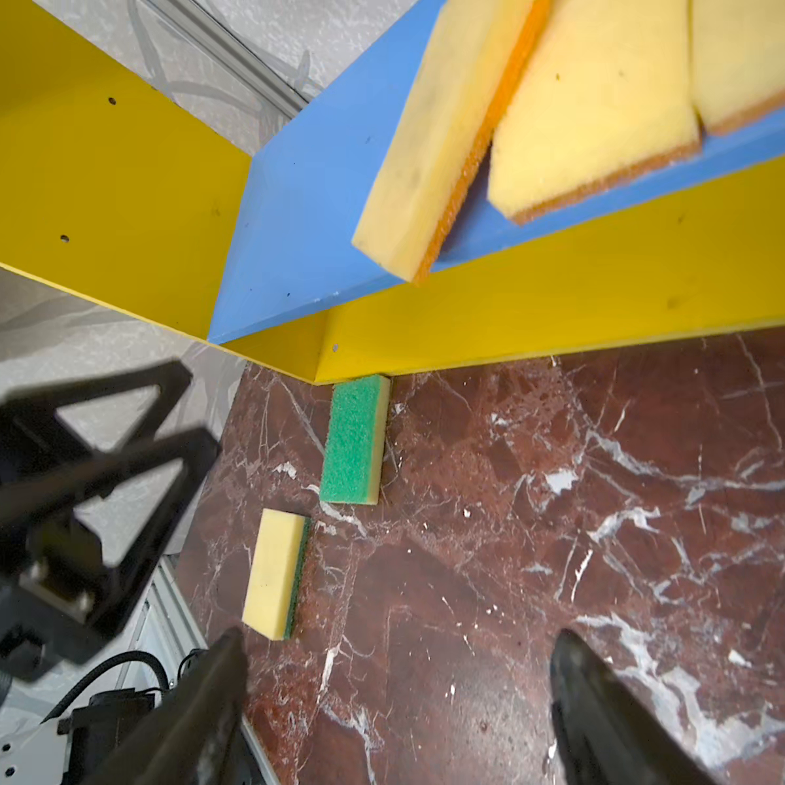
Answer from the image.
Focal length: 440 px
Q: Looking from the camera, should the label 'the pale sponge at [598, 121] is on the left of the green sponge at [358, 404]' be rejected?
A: yes
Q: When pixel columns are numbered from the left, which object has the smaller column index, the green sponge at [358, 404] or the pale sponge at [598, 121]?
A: the green sponge
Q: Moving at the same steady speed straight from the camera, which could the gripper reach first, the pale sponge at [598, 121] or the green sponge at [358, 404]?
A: the pale sponge
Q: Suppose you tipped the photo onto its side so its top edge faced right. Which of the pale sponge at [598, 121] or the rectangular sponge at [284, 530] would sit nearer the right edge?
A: the pale sponge
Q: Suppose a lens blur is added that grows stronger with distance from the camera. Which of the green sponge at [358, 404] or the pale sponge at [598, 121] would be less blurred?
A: the pale sponge
